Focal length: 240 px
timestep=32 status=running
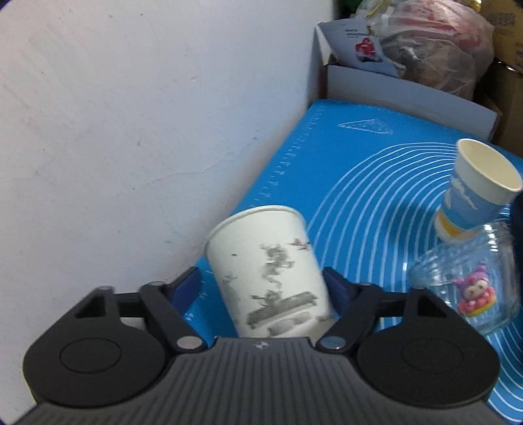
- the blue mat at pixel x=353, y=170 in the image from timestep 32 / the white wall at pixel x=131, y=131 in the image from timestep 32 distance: 9.0 inches
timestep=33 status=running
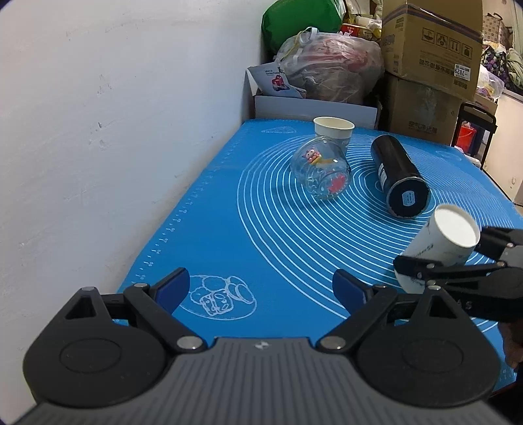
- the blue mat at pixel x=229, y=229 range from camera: 11.6 inches
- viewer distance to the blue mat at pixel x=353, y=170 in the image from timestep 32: 10.3 inches
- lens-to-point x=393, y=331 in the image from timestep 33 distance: 2.3 inches
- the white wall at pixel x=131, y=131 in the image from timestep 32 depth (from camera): 4.9 inches
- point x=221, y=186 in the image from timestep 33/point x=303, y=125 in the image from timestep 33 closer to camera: point x=221, y=186 in the image from timestep 33
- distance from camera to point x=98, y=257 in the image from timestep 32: 4.8 inches
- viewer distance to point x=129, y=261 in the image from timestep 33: 10.4 inches
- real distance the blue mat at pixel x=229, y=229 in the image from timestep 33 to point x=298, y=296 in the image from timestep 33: 4.8 inches
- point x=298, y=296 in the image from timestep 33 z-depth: 8.6 inches
